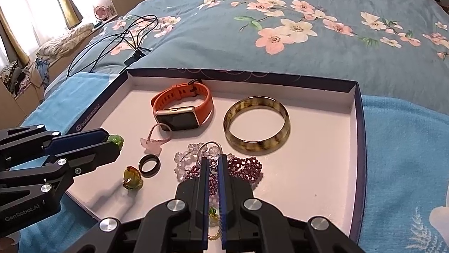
Query: How wide does the orange-strapped watch measure? Give it in centimeters. A rough figure will do.
Result: about 6 centimeters
Query: What distance is the orange-strapped watch from the camera at? Give it in centimeters. A rough figure will do.
Result: about 21 centimeters
Query: Taking depth into account, what's the distance between the tray @ (315, 174) and the orange-strapped watch @ (182, 118)? Give it in centimeters. A rough figure will do.
Result: about 13 centimeters
